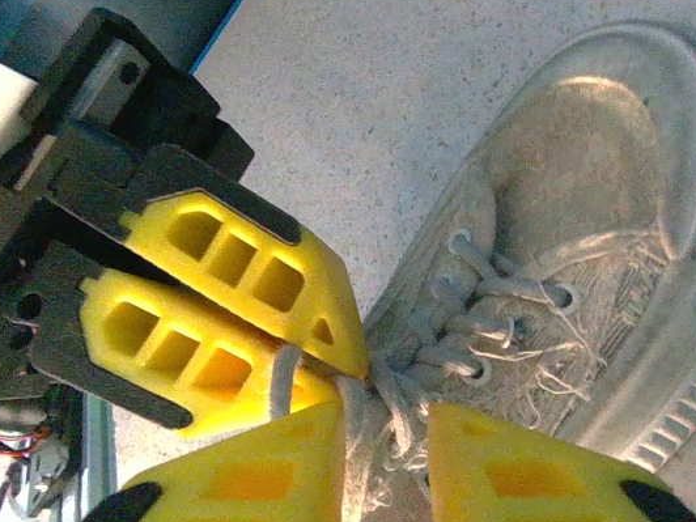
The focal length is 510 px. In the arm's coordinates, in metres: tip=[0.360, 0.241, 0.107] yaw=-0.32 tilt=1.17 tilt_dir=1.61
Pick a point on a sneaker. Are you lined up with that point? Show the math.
Sneaker: at (581, 292)
Where the gripper would land if lowered vertically: (585, 483)
Offset right in the image ~ 0.026 m
Offset up in the image ~ 0.038 m
Image right, in the arm's axes = (cos(yaw), sin(yaw)) = (cos(-0.32), sin(-0.32)) = (0.949, -0.315)
Image up, in the arm's axes = (-sin(yaw), cos(yaw)) = (0.315, 0.949)
Move = offset right * image right + offset up * image up = 0.026 * (0.949, -0.315) + 0.038 * (0.315, 0.949) = (0.037, 0.028) m
Goal = tip + move = (0.360, 0.241) + (0.037, 0.028) = (0.397, 0.269) m
Length of the move = sqrt(0.037**2 + 0.028**2) = 0.046 m
Lined up (within 0.02 m)? 0.046 >= 0.02, so no
